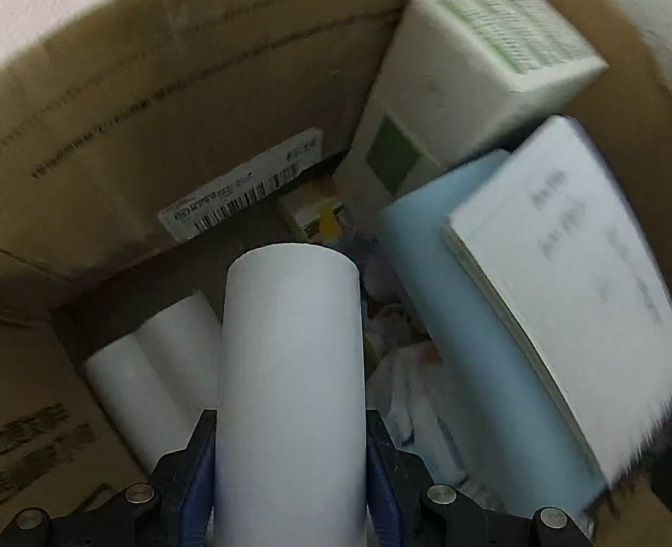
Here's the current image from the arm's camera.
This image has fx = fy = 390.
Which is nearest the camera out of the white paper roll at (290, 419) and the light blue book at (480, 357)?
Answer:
white paper roll
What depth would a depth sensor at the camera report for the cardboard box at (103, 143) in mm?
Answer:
100
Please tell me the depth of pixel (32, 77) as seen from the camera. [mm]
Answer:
62
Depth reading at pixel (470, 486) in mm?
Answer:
151
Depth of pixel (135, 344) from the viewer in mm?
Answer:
176
